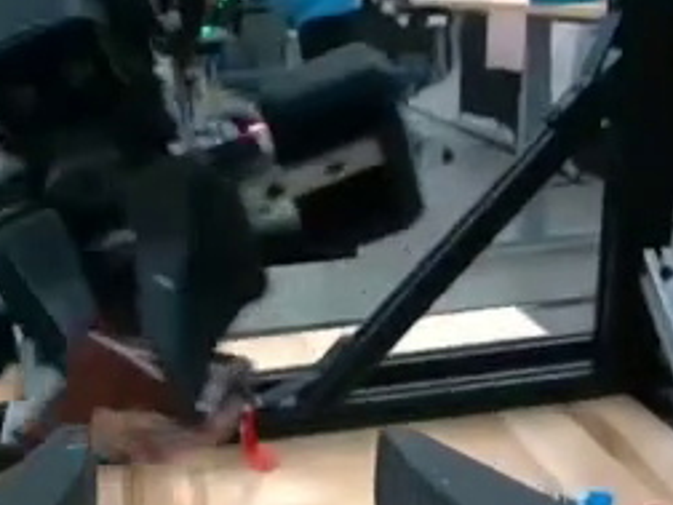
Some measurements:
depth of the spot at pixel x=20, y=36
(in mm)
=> Roughly 232 millimeters.
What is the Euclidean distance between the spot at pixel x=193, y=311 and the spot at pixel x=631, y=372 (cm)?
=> I'd say 48.9 centimeters.
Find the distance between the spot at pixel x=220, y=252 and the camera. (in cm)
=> Somewhere near 25.5 centimeters.
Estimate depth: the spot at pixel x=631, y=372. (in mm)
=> I'd say 656 millimeters.
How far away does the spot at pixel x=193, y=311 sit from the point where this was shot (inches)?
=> Somewhere near 9.3 inches.
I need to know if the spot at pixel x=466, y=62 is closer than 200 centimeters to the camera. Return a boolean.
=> false
